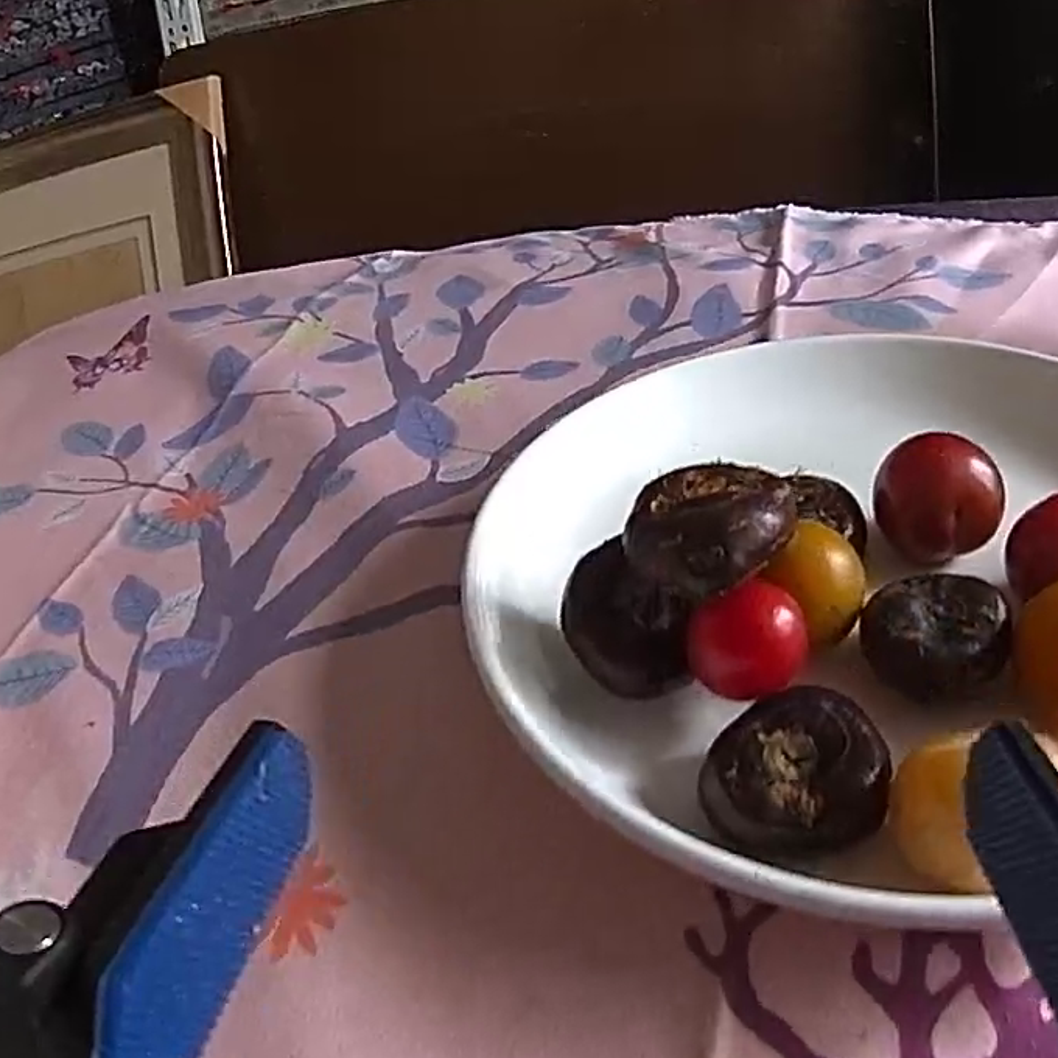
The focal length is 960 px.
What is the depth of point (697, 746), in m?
0.235
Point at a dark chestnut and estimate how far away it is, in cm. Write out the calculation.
Pixel: (705, 523)
Edges: (631, 564), (786, 486)
Span in pixels = √((786 - 631)² + (564 - 486)²) = 174 px
Actual span ≈ 4.2 cm
Distance = focal length × actual span / span in pixels = 960 × 4.2 / 174 = 23.2 cm
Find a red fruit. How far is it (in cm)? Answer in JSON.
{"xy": [938, 489], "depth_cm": 27.4}
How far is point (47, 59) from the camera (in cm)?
104.5
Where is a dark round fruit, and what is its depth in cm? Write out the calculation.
Pixel: (618, 623)
Edges: (571, 576), (684, 681)
Span in pixels = √((684 - 571)² + (681 - 576)²) = 154 px
Actual span ≈ 3.9 cm
Distance = focal length × actual span / span in pixels = 960 × 3.9 / 154 = 24.3 cm
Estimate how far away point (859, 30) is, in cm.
103.9
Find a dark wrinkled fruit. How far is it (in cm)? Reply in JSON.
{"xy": [800, 769], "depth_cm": 20.1}
